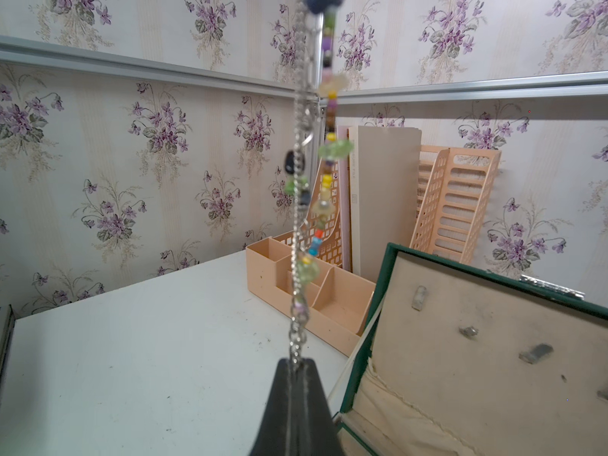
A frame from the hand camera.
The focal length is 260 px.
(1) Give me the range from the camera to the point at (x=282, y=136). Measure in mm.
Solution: 742 millimeters.
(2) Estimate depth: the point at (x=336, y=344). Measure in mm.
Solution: 395 millimeters.
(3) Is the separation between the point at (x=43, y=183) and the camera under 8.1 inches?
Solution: No.
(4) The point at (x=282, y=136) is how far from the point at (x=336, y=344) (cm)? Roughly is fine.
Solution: 55 centimeters.
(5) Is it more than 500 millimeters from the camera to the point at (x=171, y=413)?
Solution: No.
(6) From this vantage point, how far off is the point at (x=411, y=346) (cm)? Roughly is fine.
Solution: 25 centimeters.
